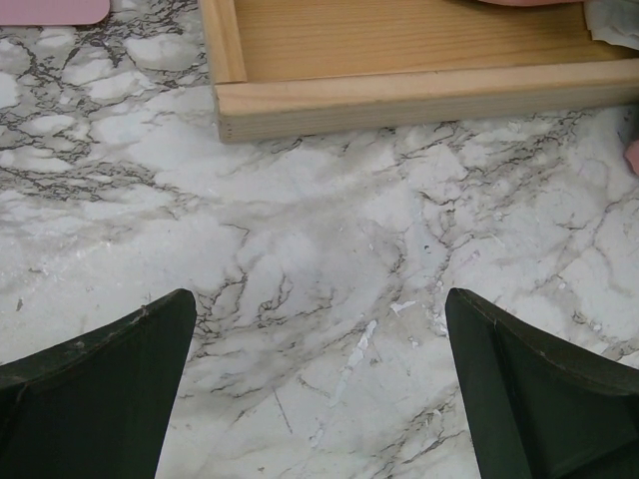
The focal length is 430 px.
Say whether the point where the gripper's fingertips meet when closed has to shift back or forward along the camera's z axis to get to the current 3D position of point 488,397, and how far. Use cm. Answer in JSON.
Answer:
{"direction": "back", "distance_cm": 4.2}

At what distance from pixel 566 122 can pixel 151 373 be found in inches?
13.19

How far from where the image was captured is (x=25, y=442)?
2.76 inches

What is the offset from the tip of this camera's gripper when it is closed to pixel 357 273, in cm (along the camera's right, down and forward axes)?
(2.4, 0.2, 13.0)

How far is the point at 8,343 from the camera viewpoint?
237 mm

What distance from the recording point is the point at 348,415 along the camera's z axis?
272 millimetres

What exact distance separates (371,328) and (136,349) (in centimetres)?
19.2

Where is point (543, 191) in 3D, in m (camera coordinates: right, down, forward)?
(0.167, -0.036, 0.312)

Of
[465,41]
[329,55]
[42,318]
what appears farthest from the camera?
[465,41]

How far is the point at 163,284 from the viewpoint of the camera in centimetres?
25.4

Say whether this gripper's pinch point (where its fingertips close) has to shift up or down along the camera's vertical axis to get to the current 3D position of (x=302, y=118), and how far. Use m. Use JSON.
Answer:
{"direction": "up", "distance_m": 0.088}

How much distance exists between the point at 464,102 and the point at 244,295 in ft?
0.586

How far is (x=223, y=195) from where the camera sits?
26.4cm

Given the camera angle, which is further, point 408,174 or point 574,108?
point 574,108

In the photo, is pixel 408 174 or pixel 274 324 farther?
pixel 408 174

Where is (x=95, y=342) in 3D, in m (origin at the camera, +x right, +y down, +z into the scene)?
(-0.049, 0.023, 0.097)

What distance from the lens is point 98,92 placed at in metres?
0.253

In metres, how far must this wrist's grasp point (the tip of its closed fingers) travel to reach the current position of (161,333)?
0.053

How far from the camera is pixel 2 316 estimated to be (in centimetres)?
23.7

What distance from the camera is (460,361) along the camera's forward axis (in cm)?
13.3

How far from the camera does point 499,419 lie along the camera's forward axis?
10.1cm

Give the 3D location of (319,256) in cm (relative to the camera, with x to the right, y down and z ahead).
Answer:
(0.1, 1.1, 27.4)

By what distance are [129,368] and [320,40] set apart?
0.240 meters

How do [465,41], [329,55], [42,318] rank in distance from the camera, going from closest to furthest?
[42,318], [329,55], [465,41]

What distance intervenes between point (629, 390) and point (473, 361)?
6.1cm

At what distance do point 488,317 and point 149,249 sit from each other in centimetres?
20.2
